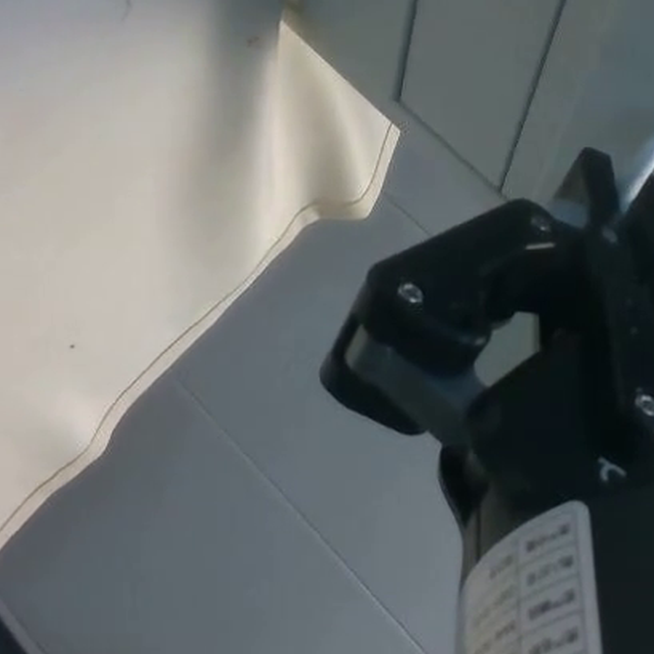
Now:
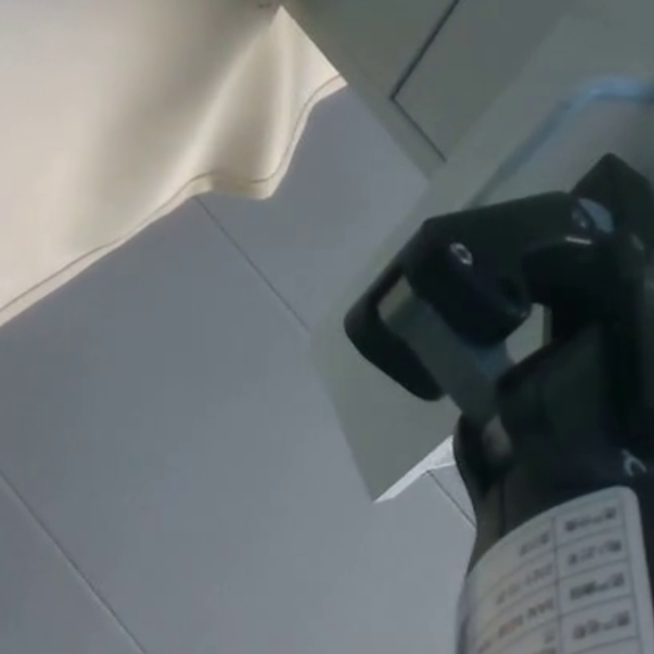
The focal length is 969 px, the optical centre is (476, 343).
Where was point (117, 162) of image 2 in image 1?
[198, 215]
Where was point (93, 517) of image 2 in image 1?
[355, 520]
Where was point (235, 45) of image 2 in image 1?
[260, 86]
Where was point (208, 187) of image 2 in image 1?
[316, 216]
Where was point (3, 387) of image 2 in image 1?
[268, 412]
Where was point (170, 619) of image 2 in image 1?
[433, 609]
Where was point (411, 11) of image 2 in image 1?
[385, 15]
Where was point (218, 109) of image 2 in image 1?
[278, 146]
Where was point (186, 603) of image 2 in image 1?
[445, 593]
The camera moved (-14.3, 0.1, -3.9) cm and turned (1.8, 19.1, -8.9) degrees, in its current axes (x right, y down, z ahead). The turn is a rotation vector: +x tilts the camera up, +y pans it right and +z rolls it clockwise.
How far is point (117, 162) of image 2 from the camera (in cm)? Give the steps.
In image 1: (198, 215)
Lens distortion: small
Without the rotation = (198, 215) rotated by (-1.8, -19.1, 8.9) degrees = (-174, 151)
Parallax in x = -174 − 117 = -291 px
Pixels from centre = -174 − 476 = -650 px
Depth = (focal length × move right − pixels from centre × move ahead) ÷ parallax = (969 × (-14.3) − (-650) × (-3.9)) ÷ (-291) = (-13856.7 − 2535) ÷ (-291) = -16391.7 ÷ (-291) = 56.3 cm
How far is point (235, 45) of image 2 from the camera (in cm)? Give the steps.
In image 1: (260, 86)
Lens distortion: small
Without the rotation = (260, 86) rotated by (-1.8, -19.1, 8.9) degrees = (-67, 24)
Parallax in x = -67 − 235 = -302 px
Pixels from centre = -67 − 476 = -543 px
Depth = (focal length × move right − pixels from centre × move ahead) ÷ parallax = (969 × (-14.3) − (-543) × (-3.9)) ÷ (-302) = (-13856.7 − 2117.7) ÷ (-302) = -15974.4 ÷ (-302) = 52.9 cm
